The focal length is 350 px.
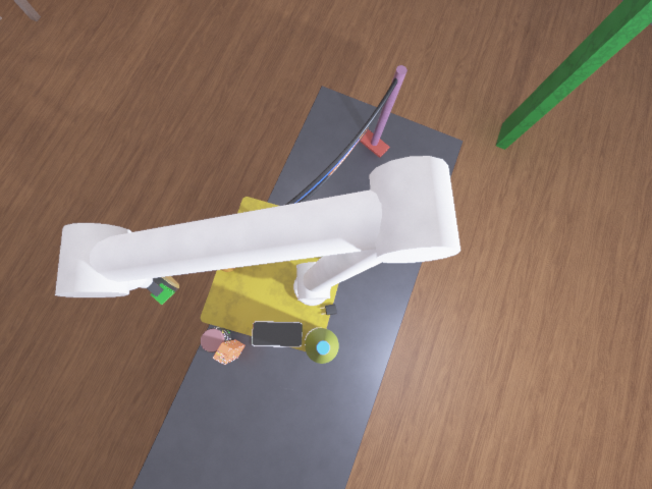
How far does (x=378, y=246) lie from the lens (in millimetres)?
378

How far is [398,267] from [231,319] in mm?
584

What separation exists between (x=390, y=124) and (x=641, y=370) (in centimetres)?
213.5

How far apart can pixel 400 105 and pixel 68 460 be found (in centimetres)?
280.0

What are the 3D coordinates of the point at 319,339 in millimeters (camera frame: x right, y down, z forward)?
(-16, 235, 853)

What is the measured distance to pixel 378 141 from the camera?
4.092ft

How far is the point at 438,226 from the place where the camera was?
1.141 ft

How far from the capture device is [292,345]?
110.6 centimetres

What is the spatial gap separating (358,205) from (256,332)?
837 millimetres

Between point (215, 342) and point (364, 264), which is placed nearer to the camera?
point (364, 264)

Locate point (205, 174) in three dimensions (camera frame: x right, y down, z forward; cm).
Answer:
(-75.1, -43.4, 215.1)

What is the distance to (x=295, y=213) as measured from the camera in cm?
40.5

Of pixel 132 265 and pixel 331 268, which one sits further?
pixel 331 268

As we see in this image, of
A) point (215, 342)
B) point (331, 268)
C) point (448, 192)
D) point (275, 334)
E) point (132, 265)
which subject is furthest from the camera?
point (275, 334)

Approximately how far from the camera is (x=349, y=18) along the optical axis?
2.475m

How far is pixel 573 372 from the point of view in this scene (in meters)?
2.013

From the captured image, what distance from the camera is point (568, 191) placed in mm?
2272

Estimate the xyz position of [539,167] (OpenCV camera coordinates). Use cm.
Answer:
(141.8, -51.1, 229.8)

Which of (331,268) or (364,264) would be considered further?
(331,268)

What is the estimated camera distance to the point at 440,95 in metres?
2.378

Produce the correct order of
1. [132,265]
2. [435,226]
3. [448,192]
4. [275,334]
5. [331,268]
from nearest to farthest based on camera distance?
[435,226] < [448,192] < [132,265] < [331,268] < [275,334]

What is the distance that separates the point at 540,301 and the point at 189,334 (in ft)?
6.805

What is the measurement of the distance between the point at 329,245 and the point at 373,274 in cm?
80.5
